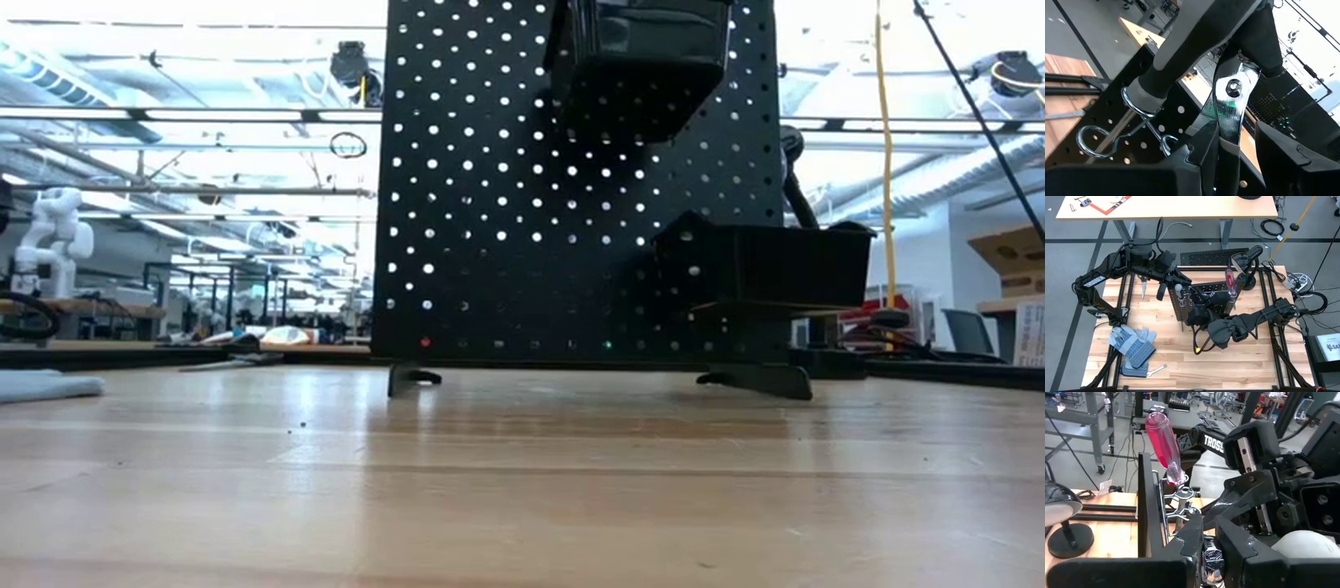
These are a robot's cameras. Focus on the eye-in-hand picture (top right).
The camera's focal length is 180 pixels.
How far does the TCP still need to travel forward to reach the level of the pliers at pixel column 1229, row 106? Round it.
about 0.01 m

